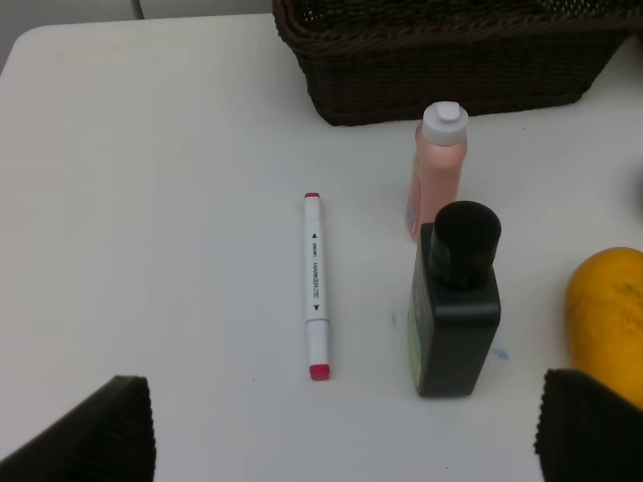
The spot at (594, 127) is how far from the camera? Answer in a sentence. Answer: The depth is 52.7 cm.
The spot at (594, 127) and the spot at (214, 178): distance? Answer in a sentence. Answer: My estimate is 32.5 cm.
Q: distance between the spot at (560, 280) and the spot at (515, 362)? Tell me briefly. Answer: Somewhere around 7.6 cm.
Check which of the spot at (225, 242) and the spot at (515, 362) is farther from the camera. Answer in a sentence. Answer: I think the spot at (225, 242).
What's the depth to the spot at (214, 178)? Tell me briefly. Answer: Close to 49.8 cm.
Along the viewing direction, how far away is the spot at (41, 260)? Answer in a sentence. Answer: I'd say 45.1 cm.
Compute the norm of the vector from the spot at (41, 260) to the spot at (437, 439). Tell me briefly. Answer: Straight line: 30.6 cm.
